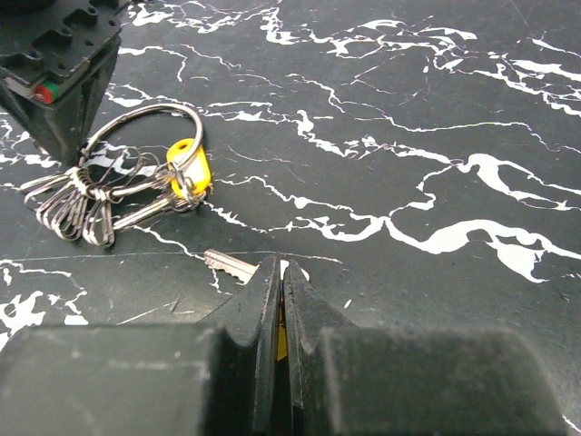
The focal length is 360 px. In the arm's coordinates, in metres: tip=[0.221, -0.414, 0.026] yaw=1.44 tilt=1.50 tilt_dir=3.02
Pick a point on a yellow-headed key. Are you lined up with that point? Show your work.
Yellow-headed key: pixel (231, 265)
Going straight down, the gripper lands at: (283, 277)
Error right in the picture ≈ -0.025 m
Error up in the picture ≈ 0.008 m
Picture right, in the arm's axes = (cos(yaw), sin(yaw)) = (cos(1.44), sin(1.44)) = (0.130, 0.991)
Picture up, in the arm's axes = (-sin(yaw), cos(yaw)) = (-0.991, 0.130)
Move = error right × picture right + error up × picture up = -0.025 × (0.130, 0.991) + 0.008 × (-0.991, 0.130) = (-0.011, -0.024) m
Target = tip + move = (0.221, -0.414) + (-0.011, -0.024) = (0.210, -0.438) m
Distance to move = √((-0.011)² + (-0.024)²) = 0.026 m
Lined up (within 0.02 m)? 0.026 ≥ 0.02, so no
